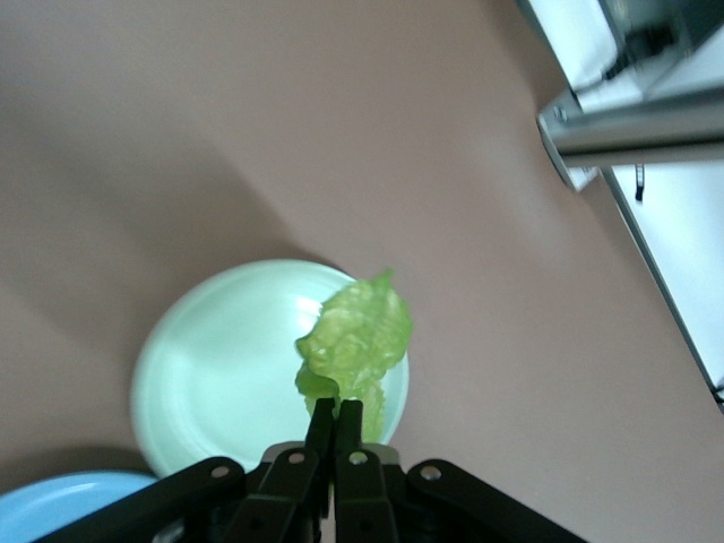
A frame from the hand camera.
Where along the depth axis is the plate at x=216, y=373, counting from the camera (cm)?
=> 32.0
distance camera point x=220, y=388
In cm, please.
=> 32.2
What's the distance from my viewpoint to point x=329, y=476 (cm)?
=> 12.9
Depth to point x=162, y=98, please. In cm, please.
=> 28.4
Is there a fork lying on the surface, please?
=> No, there isn't.
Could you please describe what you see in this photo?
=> A black gripper reaches in from the bottom of the view, with a piece of green lettuce at its tips above a pale green plate. Part of a blue, rounded dish is visible in the lower left corner, and both sit on a plain beige-pink surface. A metal bar and some white panels with dark edges are in the upper right.
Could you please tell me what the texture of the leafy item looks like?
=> It looks crinkled, with a wavy, ruffled edge.
